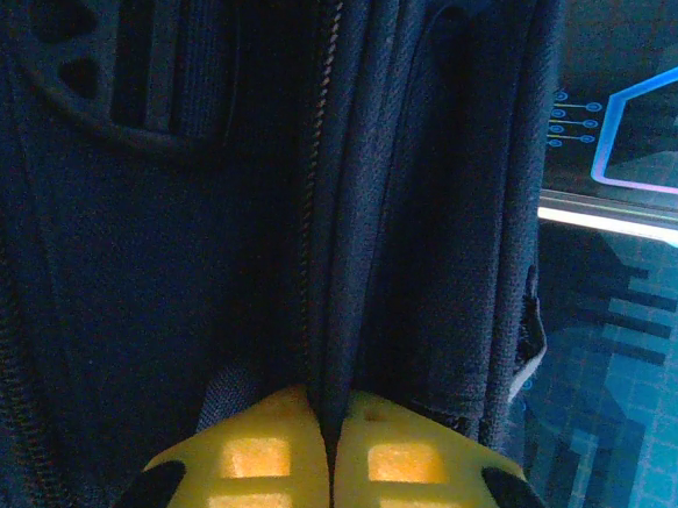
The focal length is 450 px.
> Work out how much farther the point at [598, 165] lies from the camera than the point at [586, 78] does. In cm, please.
The depth gap between the point at [586, 78] and the farther point at [598, 165] is 16.3 cm.
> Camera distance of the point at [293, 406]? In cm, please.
Along the camera's viewing axis, the point at [293, 406] is 8.1 cm out.
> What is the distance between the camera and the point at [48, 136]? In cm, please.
The point at [48, 136] is at a depth of 6.9 cm.
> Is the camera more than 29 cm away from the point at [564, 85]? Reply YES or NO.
YES.
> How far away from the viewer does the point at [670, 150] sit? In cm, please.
As far as I can tell, the point at [670, 150] is 59.4 cm from the camera.
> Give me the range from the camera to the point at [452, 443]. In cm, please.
Looking through the camera, the point at [452, 443] is about 7.0 cm away.
